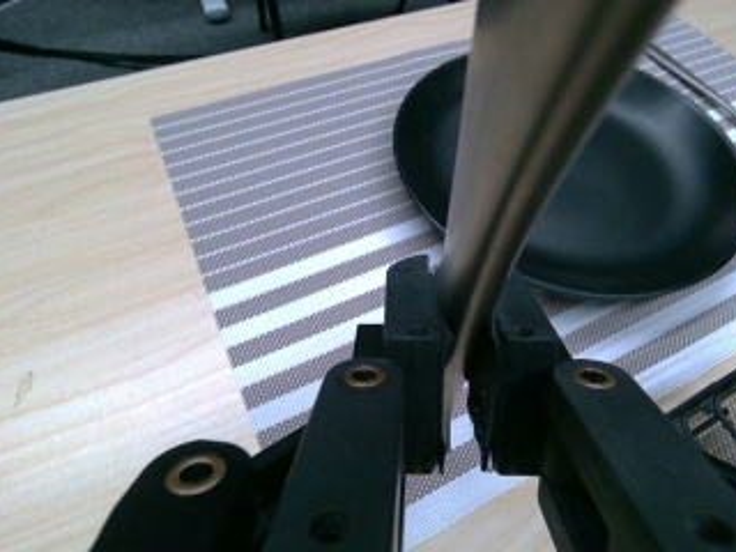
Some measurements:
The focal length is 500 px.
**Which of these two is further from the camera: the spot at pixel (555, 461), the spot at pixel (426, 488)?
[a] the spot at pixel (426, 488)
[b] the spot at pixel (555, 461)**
a

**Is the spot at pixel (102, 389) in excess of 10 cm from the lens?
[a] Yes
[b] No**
a

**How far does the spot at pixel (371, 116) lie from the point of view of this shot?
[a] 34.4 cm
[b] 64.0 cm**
a

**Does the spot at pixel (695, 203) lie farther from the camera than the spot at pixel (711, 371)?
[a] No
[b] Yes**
b

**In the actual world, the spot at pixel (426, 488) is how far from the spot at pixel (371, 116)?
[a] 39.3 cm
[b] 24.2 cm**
b

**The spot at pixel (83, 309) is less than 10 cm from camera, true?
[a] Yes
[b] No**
b

